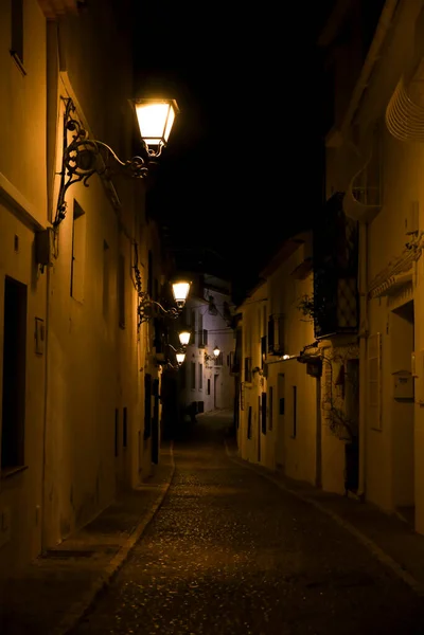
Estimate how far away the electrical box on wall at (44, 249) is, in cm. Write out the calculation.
Edge pixels: (45, 228), (43, 266)
Real span ≈ 37.6 cm
Span in pixels = sqrt((45 - 43)^2 + (266 - 228)^2) = 38 px
Focal length ≈ 880 px
Distance = focal length * real span / span in pixels = 880 * 37.6 / 38 = 870.7 cm
